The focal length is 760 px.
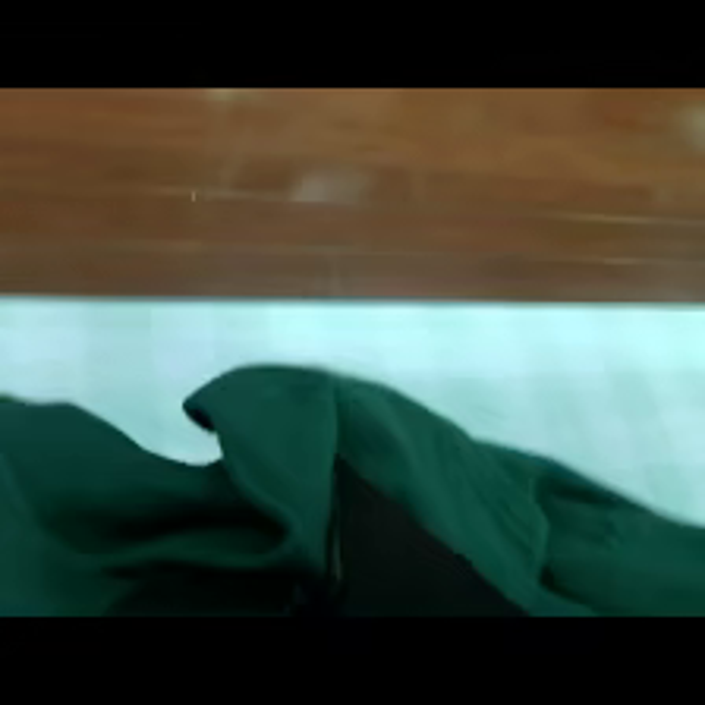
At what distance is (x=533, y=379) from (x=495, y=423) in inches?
2.15

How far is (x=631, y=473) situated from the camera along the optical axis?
546 mm

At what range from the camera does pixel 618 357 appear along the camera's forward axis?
0.597 meters

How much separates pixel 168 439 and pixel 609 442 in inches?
12.59

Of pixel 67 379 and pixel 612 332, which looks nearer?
pixel 67 379

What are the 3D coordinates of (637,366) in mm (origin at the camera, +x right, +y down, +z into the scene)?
(245, 2, 600)

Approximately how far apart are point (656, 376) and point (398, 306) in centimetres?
22.6

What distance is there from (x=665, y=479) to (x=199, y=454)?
1.130 ft

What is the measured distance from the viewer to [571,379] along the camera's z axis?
566 mm

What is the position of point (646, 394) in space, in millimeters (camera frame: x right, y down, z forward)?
(248, 24, 589)

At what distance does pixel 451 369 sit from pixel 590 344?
136 millimetres

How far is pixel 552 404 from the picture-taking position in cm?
54.8

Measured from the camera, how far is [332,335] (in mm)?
508

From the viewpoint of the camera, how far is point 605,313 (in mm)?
615

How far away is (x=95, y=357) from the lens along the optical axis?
1.435ft

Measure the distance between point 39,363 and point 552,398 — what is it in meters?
0.350

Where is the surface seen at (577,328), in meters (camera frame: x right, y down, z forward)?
(0.196, -0.028, 0.594)

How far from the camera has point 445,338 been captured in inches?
21.33

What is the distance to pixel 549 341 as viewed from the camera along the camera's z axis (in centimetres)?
57.7

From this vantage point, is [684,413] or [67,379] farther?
[684,413]

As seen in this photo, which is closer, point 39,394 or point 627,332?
point 39,394
